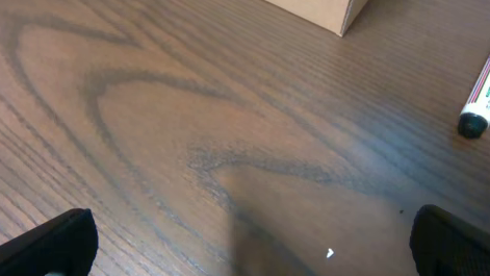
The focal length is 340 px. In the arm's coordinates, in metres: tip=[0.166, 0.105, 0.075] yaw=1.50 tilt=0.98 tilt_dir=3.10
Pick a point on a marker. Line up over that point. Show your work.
Marker: at (475, 119)
Where the gripper would land: (255, 269)
Offset right in the image ≈ 0.127 m
Offset up in the image ≈ 0.077 m
Image right, in the arm's axes = (cos(yaw), sin(yaw)) = (cos(1.50), sin(1.50)) = (0.071, 0.997)
Image up, in the arm's axes = (-sin(yaw), cos(yaw)) = (-0.997, 0.071)
Move = offset right * image right + offset up * image up = 0.127 * (0.071, 0.997) + 0.077 * (-0.997, 0.071) = (-0.068, 0.132) m
Target = tip + move = (0.166, 0.105) + (-0.068, 0.132) = (0.098, 0.237) m
Distance to move = sqrt((-0.068)^2 + 0.132^2) = 0.148 m
Lined up to begin with (within 0.02 m)? 0.148 >= 0.02, so no
